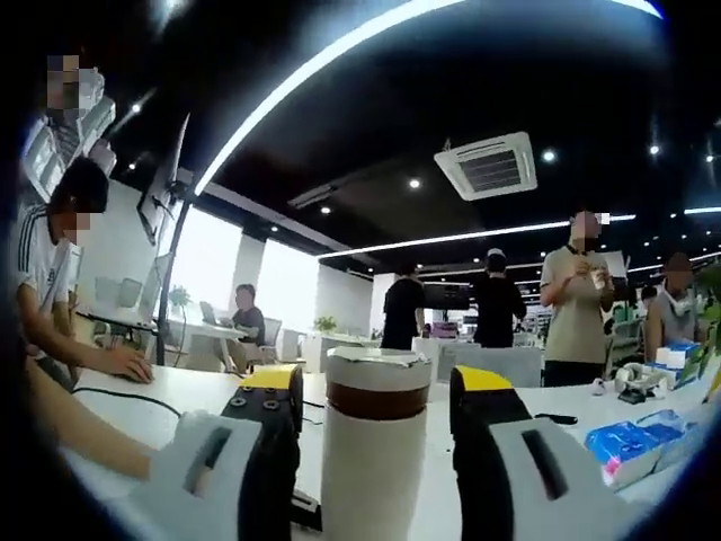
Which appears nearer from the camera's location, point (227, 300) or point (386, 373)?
point (386, 373)

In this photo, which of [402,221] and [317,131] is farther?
[402,221]

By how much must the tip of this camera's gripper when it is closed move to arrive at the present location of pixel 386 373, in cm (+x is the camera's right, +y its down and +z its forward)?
(-0.6, -0.8, -3.4)

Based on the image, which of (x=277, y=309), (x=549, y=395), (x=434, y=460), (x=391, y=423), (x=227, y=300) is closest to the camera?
(x=391, y=423)

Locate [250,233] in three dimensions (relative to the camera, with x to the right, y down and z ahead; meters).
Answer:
(-2.456, -0.580, 4.293)

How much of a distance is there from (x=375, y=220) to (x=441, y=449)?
157.24 inches

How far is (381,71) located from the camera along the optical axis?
1565mm

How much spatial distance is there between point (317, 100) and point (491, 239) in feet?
12.948

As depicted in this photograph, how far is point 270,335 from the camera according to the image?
7.984 feet

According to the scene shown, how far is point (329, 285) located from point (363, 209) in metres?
2.339

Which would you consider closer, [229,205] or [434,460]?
[434,460]

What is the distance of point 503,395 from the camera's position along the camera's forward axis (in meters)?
0.073

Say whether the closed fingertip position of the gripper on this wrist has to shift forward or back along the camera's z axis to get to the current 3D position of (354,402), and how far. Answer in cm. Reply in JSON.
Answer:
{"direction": "back", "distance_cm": 3.5}

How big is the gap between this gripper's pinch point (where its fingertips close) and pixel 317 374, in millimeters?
879

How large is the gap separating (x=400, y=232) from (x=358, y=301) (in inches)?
90.63

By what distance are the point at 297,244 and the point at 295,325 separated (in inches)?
70.12

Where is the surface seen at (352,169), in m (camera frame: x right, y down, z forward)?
(-0.280, -1.213, 2.930)

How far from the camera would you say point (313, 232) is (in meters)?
4.713

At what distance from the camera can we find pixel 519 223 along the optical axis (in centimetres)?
357.6

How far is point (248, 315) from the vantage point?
2137mm

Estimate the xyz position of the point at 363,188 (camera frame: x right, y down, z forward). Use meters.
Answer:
(-0.148, -1.068, 3.322)

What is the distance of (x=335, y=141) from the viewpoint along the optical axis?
2455 mm

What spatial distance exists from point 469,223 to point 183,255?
16.380 ft

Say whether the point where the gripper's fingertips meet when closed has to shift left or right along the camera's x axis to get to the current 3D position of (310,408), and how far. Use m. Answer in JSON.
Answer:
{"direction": "left", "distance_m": 0.166}

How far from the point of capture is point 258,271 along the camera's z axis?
14.251 feet

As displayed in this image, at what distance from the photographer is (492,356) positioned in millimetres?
995

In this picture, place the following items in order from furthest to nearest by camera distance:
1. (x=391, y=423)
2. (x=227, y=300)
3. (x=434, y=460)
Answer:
(x=227, y=300), (x=434, y=460), (x=391, y=423)
